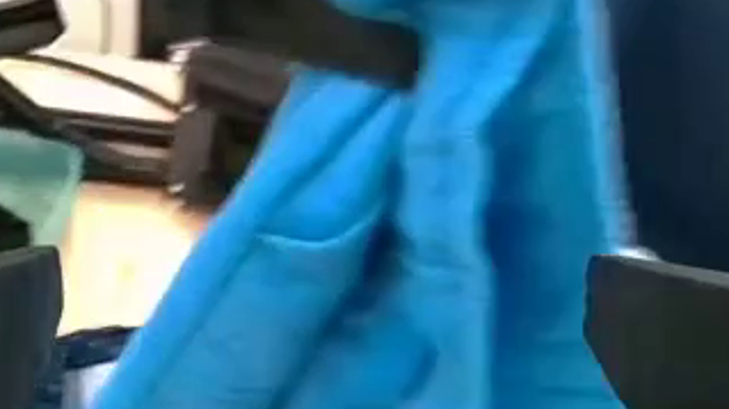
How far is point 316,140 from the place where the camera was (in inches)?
5.97

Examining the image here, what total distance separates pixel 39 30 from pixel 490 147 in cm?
12.2

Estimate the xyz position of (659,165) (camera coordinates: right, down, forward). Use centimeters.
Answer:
(25.1, -3.5, 68.3)

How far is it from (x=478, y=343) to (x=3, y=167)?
1.938ft

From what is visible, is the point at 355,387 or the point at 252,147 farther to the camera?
the point at 252,147

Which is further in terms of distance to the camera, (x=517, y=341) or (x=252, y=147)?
(x=252, y=147)

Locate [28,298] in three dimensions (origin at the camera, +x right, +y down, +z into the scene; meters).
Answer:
(-0.041, 0.012, 0.087)

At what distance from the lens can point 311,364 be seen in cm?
17.0

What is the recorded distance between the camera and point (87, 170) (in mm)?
658

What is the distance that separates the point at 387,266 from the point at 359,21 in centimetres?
5.0

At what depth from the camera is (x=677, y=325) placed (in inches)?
3.61

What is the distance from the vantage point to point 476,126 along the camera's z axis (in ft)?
0.409

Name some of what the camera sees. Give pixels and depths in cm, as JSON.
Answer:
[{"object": "hanging cloth", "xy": [369, 268], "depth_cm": 15.7}]

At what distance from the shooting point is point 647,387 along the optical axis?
96 mm

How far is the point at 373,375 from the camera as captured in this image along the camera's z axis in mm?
162

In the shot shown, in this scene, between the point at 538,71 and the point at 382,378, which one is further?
the point at 382,378

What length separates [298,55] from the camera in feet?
0.540
